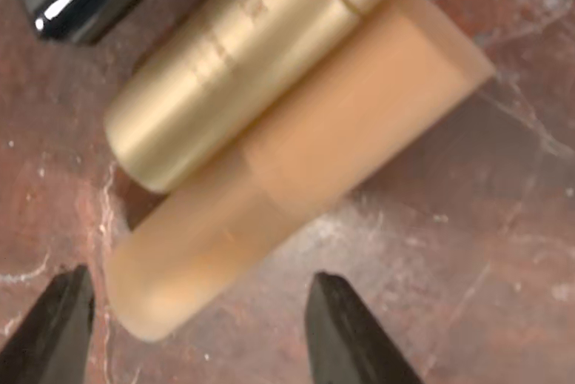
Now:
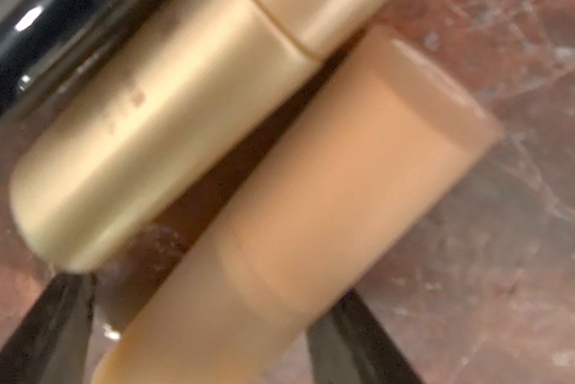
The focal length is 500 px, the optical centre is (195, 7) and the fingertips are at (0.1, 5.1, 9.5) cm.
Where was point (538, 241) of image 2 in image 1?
[535, 176]
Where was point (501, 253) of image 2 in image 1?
[501, 187]
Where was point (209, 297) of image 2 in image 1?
[234, 192]
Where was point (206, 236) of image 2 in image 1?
[239, 147]
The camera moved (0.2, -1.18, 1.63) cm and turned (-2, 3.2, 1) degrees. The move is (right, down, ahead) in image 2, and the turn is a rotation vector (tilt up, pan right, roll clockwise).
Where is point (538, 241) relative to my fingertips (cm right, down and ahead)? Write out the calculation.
Match in image 1: (535, 176)
Lens distortion: small
Without the rotation = (535, 176) rotated by (2, -3.2, -1) degrees = (495, 146)
Disparity in y = 146 - 241 = -95 px
Pixels from centre = 146 - 7 = 139 px
Depth = (focal length · move down - pixels from centre · move ahead) / disparity = (500 · (-1.18) - 139 · 1.63) / (-95) = (-590 - 226.57) / (-95) = -816.57 / (-95) = 8.6 cm
Right of the camera ≈ 5.9 cm
Down from the camera ≈ 3.7 cm
Offset = (right, down, depth) - fingertips = (5.9, 3.7, 8.6) - (0.1, 5.1, 9.5) = (5.8, -1.4, -0.9) cm
Between the fingers? no
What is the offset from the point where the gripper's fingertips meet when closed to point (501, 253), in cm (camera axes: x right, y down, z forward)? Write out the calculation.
Match in image 1: (501, 187)
Lens distortion: small
Without the rotation = (501, 187) rotated by (2, -3.2, -1) degrees = (463, 157)
Disparity in y = 157 - 253 = -96 px
Pixels from centre = 157 - 7 = 150 px
Depth = (focal length · move down - pixels from centre · move ahead) / disparity = (500 · (-1.18) - 150 · 1.63) / (-96) = (-590 - 244.5) / (-96) = -834.5 / (-96) = 8.7 cm
Right of the camera ≈ 5.3 cm
Down from the camera ≈ 4.0 cm
Offset = (right, down, depth) - fingertips = (5.3, 4.0, 8.7) - (0.1, 5.1, 9.5) = (5.2, -1.1, -0.8) cm
Between the fingers? no
